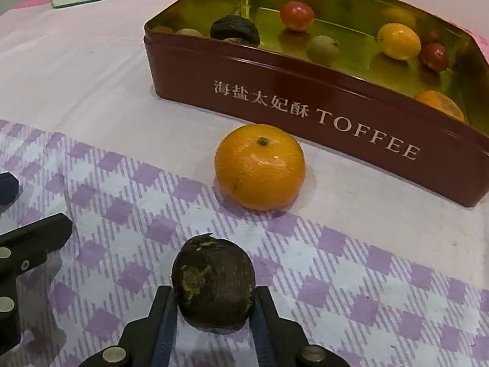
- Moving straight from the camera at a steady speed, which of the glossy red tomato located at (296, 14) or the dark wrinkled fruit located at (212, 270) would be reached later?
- the glossy red tomato
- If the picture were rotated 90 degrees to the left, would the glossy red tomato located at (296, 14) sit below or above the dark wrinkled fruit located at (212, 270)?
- above
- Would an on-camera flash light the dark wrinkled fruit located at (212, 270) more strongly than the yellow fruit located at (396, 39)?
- yes
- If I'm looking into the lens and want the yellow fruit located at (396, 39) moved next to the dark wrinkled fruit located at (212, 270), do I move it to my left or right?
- right
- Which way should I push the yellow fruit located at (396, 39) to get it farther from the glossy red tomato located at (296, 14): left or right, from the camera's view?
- right
